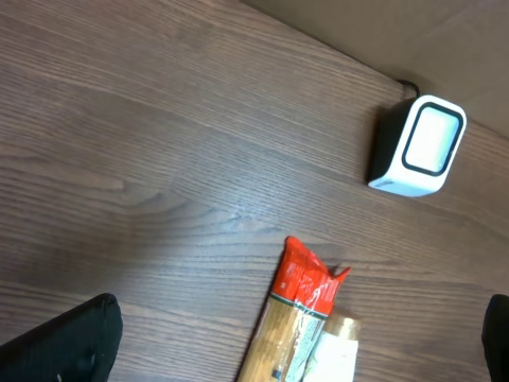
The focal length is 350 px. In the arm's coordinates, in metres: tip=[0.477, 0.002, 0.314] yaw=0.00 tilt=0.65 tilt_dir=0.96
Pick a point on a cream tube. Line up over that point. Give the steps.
Cream tube: pixel (331, 365)
Spot straight below the gripper: (181, 238)
Offset right in the picture ≈ 0.166 m
Offset up in the picture ≈ -0.148 m
Picture right, in the arm's axes = (cos(yaw), sin(yaw)) = (cos(0.00), sin(0.00)) = (1.000, 0.000)
Picture up, in the arm's axes = (-sin(yaw), cos(yaw)) = (0.000, 1.000)
Move = offset right × picture right + offset up × picture up = 0.166 × (1.000, 0.000) + (-0.148) × (0.000, 1.000) = (0.166, -0.148) m
Target = tip + move = (0.477, 0.002) + (0.166, -0.148) = (0.643, -0.146) m
Distance to move = √(0.166² + (-0.148)²) = 0.222 m
Already lined up (within 0.02 m)? 0.222 ≥ 0.02, so no
